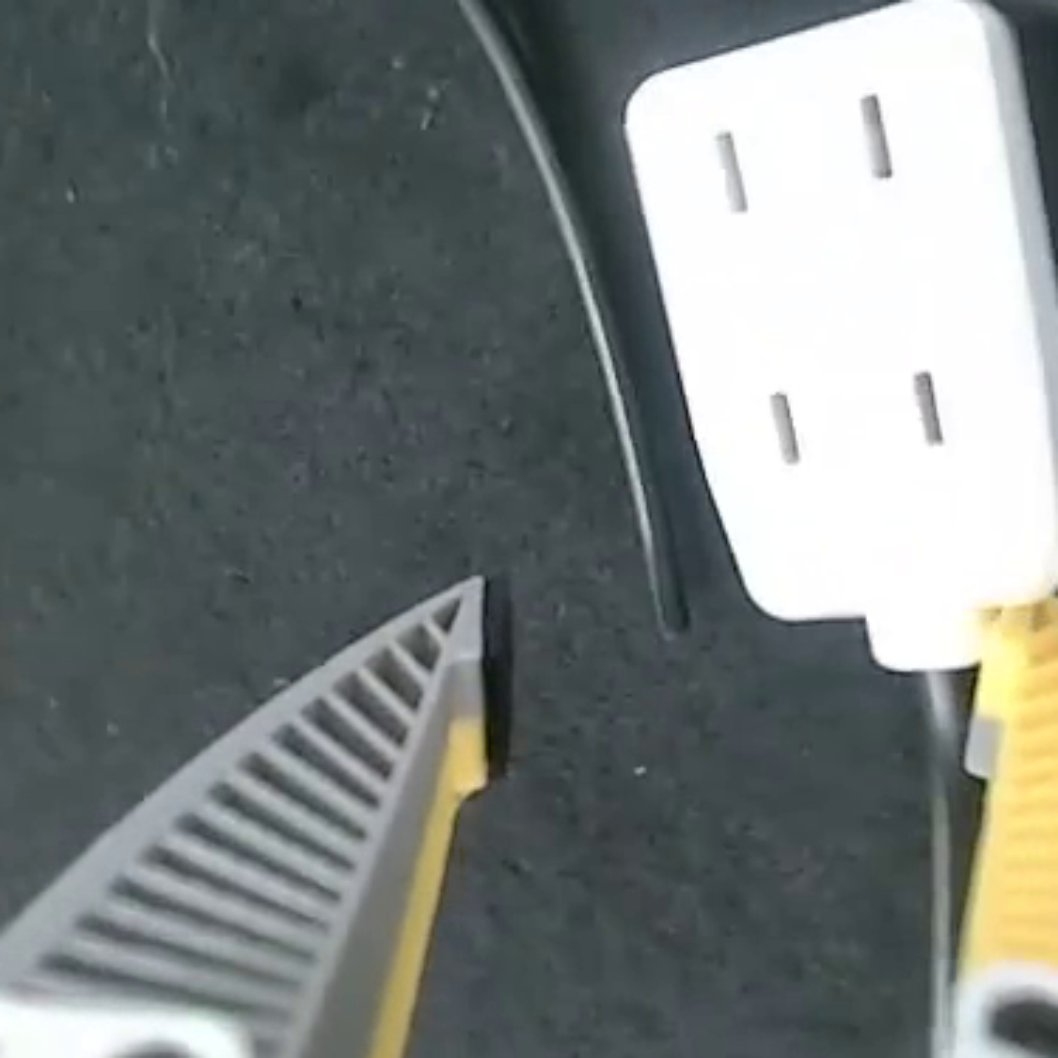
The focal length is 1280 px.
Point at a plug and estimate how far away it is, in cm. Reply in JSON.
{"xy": [836, 173], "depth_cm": 10.2}
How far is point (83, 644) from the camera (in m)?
0.18
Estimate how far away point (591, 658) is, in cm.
14.4
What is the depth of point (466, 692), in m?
0.11
